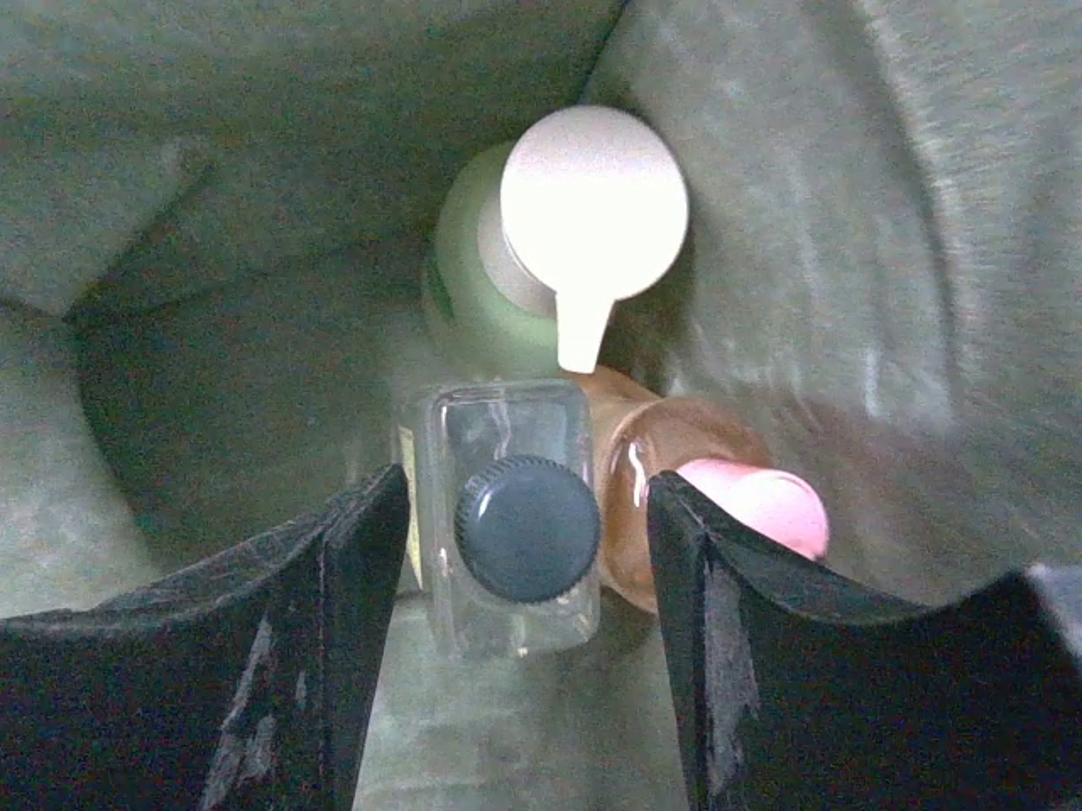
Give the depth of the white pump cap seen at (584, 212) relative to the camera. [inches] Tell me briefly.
Estimated at 6.4in.
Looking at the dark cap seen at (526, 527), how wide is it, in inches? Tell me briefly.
About 1.4in across.
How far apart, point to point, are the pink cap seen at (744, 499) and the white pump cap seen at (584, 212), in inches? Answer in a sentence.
They're about 3.1in apart.
